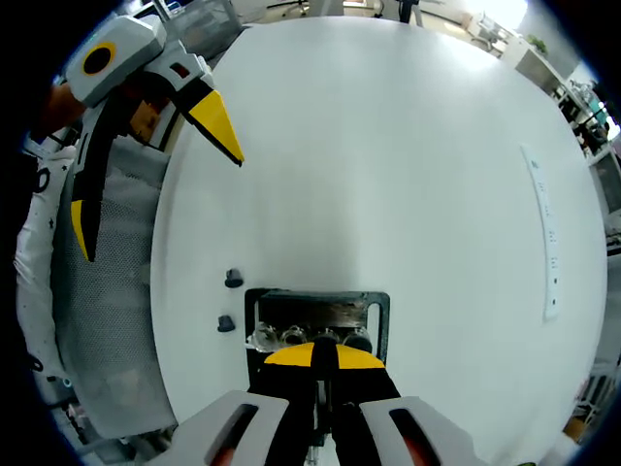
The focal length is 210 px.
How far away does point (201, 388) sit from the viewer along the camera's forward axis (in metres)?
0.186

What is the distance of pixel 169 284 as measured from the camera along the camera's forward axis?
206 mm

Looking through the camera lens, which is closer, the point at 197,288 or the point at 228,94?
the point at 197,288

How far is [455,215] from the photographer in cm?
19.1

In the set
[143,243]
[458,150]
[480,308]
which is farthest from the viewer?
[143,243]

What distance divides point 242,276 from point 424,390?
0.239 metres

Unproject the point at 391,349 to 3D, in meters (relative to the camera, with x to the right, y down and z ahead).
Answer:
(0.071, 0.101, 0.179)

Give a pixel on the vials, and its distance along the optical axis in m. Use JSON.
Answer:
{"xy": [265, 337], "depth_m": 0.142}

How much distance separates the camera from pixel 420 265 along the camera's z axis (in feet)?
0.615

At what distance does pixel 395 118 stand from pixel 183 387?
1.494 ft

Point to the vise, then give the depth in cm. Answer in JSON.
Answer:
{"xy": [380, 303], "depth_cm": 18.2}

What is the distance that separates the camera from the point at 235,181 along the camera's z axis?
215mm

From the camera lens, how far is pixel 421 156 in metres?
0.202

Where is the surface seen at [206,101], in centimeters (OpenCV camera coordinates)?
(-6.5, -8.3, 8.2)

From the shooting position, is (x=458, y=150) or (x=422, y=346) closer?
(x=422, y=346)

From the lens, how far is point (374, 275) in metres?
0.190

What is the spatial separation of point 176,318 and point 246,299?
0.113 m

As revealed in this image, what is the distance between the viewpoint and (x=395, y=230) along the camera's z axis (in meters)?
0.194

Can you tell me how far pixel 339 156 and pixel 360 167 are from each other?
0.026m

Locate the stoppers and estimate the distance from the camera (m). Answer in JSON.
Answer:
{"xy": [234, 279], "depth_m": 0.186}
